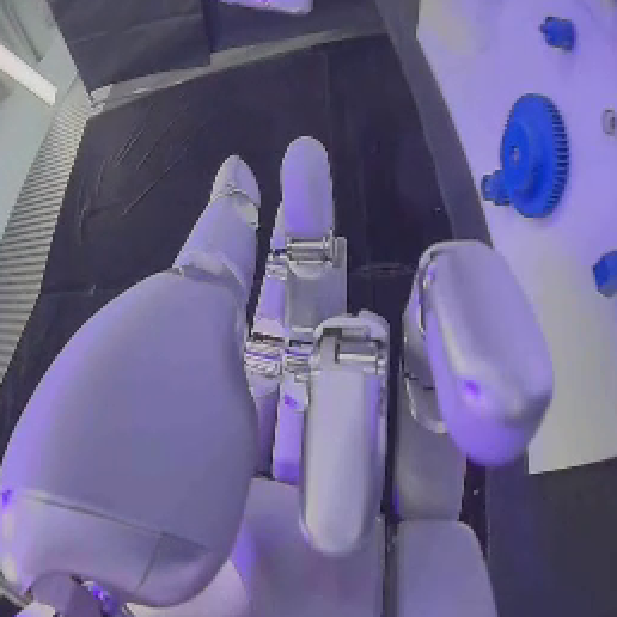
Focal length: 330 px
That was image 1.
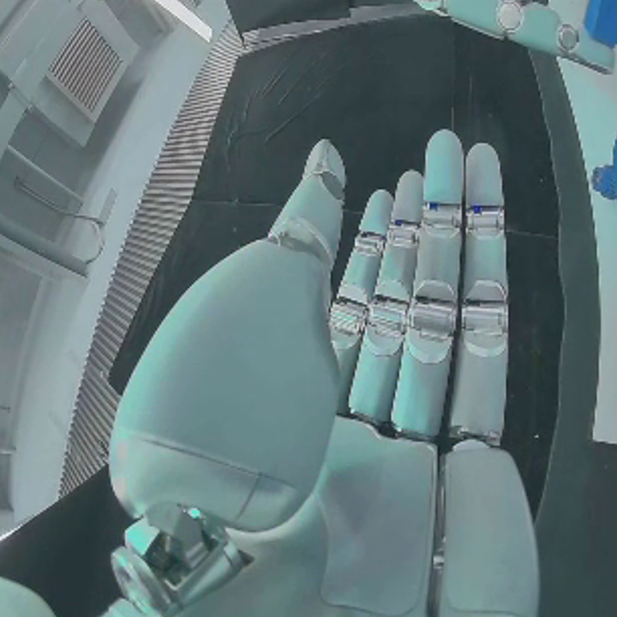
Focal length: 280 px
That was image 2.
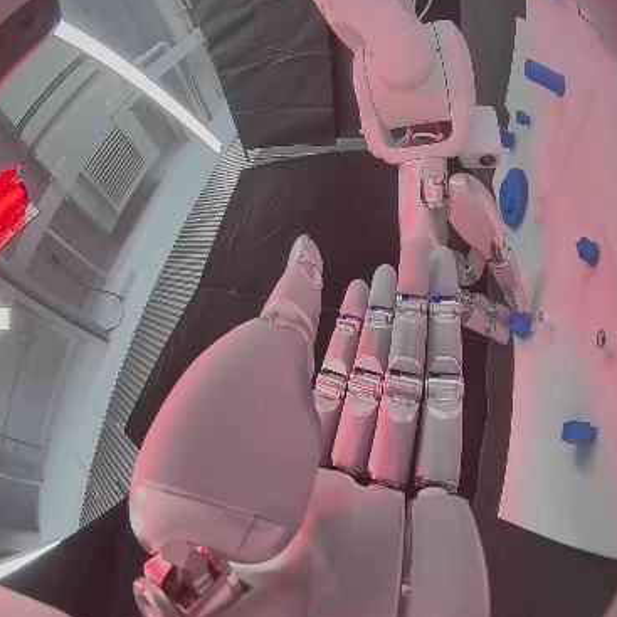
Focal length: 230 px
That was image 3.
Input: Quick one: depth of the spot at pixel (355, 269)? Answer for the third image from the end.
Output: 0.767 m
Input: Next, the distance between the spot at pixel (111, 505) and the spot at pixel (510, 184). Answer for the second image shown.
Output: 1.368 m
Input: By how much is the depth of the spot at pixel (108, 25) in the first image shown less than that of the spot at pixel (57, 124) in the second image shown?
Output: 0.361 m
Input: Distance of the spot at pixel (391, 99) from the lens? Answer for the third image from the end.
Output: 0.948 m
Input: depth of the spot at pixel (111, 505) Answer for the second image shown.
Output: 0.628 m
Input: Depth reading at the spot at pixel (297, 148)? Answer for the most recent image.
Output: 1.271 m
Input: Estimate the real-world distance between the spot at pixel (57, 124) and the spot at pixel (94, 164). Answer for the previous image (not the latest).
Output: 0.423 m
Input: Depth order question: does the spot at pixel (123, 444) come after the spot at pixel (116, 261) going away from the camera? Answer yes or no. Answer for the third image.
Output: no
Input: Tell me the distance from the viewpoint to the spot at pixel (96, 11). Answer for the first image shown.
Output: 0.827 m
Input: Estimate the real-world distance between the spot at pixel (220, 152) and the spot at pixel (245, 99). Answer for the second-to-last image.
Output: 0.238 m
